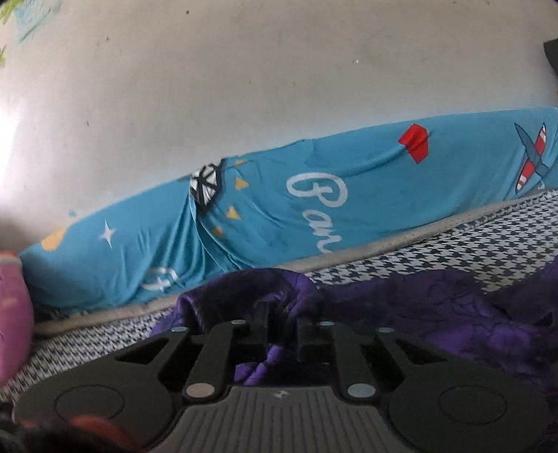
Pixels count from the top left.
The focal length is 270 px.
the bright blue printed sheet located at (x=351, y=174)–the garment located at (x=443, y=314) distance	23.6 cm
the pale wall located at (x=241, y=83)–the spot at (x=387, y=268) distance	37.1 cm
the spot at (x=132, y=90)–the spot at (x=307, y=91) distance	31.6 cm
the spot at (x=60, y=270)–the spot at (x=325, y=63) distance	64.3 cm
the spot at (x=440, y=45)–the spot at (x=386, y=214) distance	37.7 cm
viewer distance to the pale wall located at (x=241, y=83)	42.0 cm
